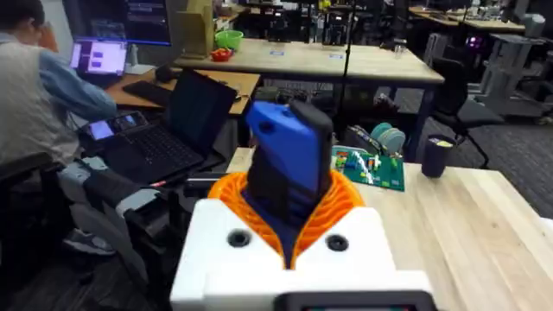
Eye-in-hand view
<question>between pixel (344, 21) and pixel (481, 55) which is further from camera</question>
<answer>Pixel (481, 55) is more distant.</answer>
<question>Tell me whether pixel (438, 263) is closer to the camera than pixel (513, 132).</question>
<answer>yep</answer>
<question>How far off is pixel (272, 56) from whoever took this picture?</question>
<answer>Pixel (272, 56) sits about 7.6 ft away.</answer>
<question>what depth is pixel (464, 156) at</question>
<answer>Approximately 8.4 ft.</answer>
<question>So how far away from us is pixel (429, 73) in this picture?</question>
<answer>Close to 6.8 ft.</answer>
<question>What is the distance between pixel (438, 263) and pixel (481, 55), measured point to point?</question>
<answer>It's about 14.3 ft.</answer>
